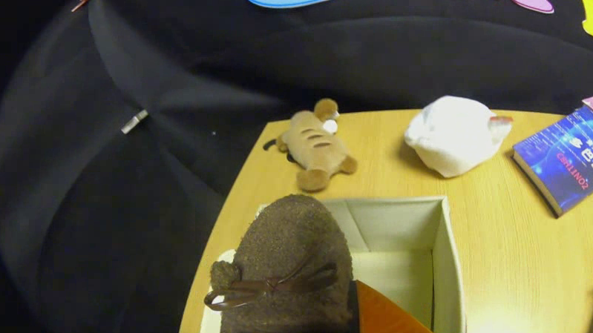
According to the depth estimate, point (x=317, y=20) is 46.2 cm from the camera.
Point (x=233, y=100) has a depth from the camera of 73.5 cm.
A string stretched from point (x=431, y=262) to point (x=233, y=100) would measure 71.9 cm.
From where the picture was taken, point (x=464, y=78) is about 45.3 cm away.
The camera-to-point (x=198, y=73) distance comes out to 66.8 cm.
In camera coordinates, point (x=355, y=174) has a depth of 45.0 cm.
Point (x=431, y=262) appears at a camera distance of 26.6 cm.
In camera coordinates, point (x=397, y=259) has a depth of 29.1 cm.
